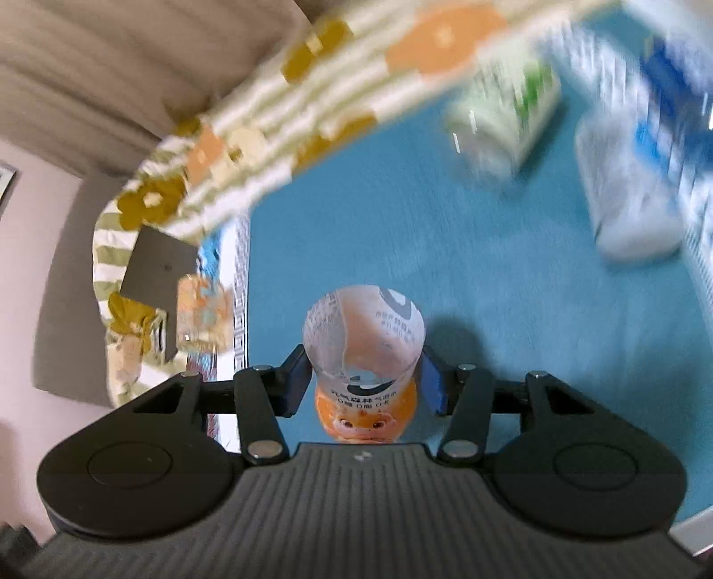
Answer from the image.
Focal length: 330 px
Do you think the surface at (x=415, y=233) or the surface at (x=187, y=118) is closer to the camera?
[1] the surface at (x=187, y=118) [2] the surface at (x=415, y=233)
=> 2
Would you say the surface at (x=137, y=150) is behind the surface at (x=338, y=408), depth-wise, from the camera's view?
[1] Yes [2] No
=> 1
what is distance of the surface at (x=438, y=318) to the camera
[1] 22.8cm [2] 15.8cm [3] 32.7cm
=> 1
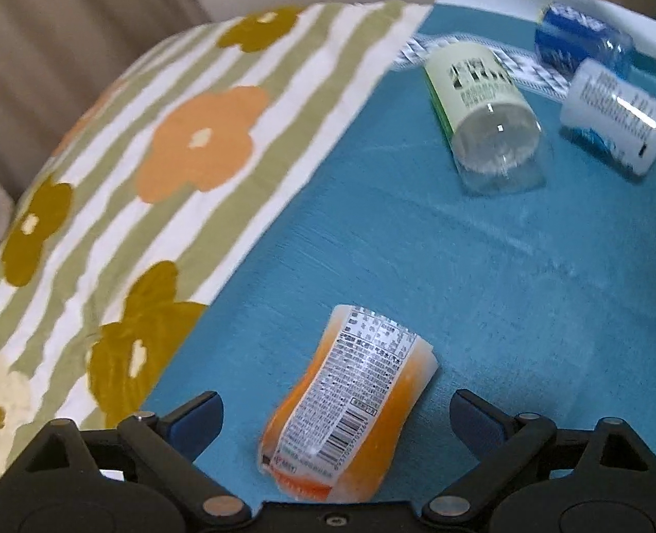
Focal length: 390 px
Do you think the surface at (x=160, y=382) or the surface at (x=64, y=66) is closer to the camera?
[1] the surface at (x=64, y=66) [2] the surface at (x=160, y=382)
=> 2
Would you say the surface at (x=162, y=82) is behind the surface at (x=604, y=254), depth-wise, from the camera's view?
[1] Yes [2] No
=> 1
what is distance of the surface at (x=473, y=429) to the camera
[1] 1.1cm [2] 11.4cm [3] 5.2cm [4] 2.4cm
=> 2
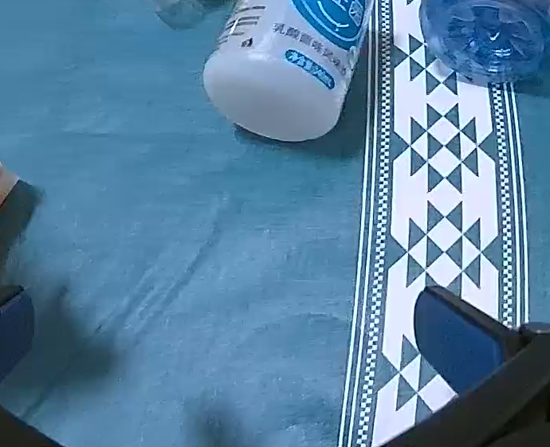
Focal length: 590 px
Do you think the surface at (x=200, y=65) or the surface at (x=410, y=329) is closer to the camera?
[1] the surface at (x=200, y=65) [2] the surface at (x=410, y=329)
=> 2
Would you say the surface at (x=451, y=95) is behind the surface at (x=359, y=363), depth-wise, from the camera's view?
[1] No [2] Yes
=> 2
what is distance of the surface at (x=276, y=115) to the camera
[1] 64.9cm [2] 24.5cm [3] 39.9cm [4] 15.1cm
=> 2
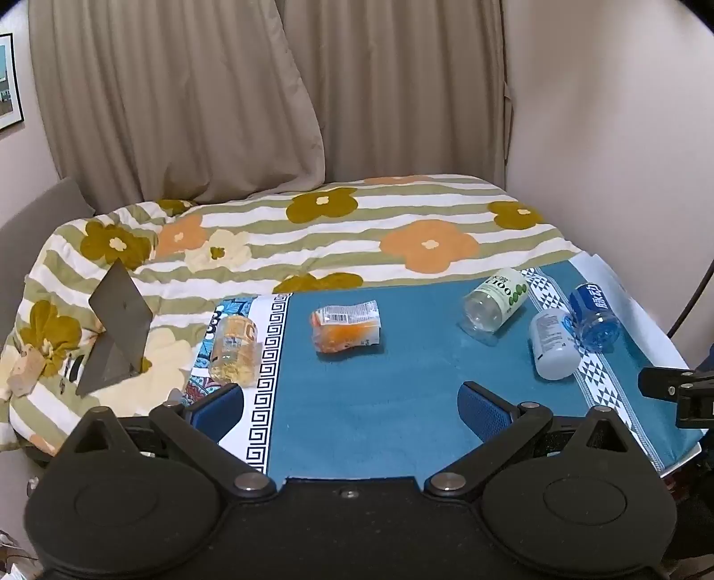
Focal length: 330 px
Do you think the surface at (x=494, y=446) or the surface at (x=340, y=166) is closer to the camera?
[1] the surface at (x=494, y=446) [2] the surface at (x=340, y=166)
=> 1
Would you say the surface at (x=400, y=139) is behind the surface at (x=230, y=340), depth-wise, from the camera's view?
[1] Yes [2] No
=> 1
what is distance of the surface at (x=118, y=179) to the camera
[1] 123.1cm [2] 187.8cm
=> 1
